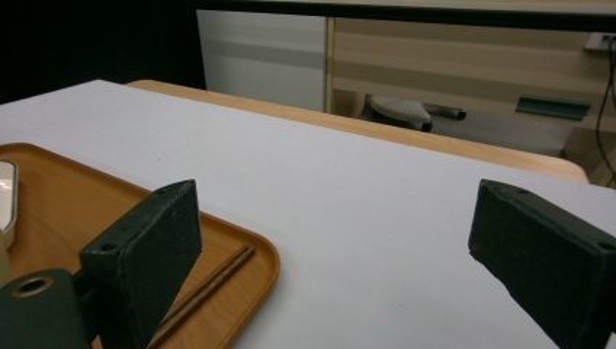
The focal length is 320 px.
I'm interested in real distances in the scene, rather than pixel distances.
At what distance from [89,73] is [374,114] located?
4.903 ft

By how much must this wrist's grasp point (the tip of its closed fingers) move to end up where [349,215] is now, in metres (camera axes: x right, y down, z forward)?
(0.028, 0.029, 0.158)

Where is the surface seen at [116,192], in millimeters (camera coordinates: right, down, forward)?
(-178, 17, 293)

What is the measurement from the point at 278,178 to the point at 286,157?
4.2 centimetres

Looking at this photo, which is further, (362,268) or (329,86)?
(329,86)

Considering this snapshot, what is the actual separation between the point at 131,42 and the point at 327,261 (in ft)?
4.598

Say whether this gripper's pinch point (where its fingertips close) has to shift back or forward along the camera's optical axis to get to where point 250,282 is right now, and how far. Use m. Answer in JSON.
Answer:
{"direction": "forward", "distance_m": 0.095}

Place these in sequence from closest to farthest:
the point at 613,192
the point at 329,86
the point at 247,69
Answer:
the point at 613,192 → the point at 329,86 → the point at 247,69

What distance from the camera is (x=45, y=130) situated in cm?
42.1

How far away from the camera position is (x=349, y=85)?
4.797 feet

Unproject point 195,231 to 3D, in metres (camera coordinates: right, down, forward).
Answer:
(-0.032, 0.017, 0.090)

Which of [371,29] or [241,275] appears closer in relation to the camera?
[241,275]

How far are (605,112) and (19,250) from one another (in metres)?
1.475

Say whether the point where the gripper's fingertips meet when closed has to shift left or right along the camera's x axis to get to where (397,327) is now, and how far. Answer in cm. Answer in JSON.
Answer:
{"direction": "right", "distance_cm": 4.4}

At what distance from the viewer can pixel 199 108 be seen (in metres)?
0.488

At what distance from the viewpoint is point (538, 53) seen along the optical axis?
105.6 centimetres

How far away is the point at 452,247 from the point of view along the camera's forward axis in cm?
23.8

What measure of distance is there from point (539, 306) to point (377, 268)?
0.154 m

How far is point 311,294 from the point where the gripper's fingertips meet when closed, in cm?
11.5

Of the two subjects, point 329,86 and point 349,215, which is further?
point 329,86

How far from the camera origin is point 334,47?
139.5 centimetres

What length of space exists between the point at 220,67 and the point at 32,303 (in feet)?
5.907

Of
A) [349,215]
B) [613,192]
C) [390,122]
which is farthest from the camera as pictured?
[390,122]

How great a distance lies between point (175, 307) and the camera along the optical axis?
19.0 cm

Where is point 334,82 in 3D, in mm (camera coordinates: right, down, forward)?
(132, -434, 1487)

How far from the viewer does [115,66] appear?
1244 millimetres

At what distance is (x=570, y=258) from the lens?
0.064 m
